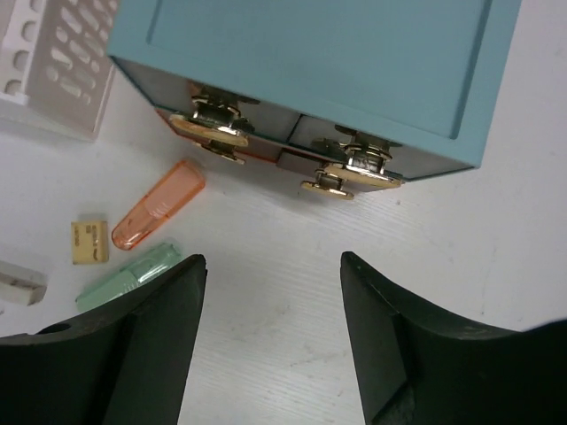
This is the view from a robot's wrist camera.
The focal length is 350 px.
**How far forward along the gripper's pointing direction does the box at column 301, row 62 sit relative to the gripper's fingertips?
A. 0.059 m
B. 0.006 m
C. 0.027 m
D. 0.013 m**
A. 0.059 m

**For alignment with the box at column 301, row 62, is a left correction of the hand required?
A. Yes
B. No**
B. No

